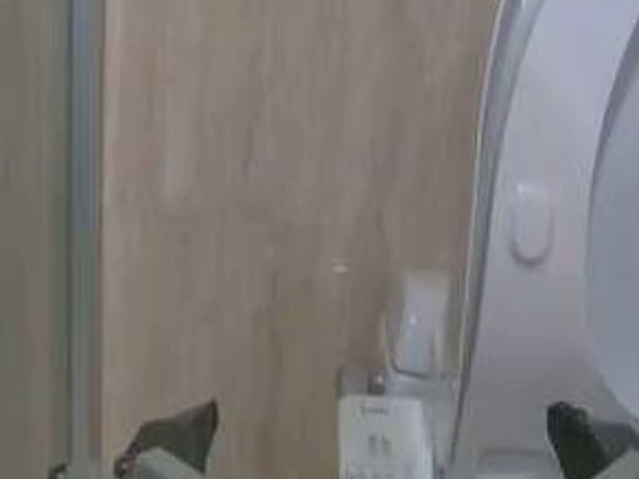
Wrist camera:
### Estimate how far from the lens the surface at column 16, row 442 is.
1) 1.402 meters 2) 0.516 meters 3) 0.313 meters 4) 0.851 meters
4

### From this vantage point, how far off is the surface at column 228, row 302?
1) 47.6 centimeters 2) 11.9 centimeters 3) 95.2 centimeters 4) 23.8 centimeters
3

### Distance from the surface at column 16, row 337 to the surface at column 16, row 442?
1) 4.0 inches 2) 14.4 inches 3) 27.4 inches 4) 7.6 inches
1

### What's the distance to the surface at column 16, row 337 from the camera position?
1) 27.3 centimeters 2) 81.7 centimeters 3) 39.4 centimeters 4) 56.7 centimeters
2

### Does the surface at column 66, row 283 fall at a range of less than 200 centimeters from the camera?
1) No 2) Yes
2

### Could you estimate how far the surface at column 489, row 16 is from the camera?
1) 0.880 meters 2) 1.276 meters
1

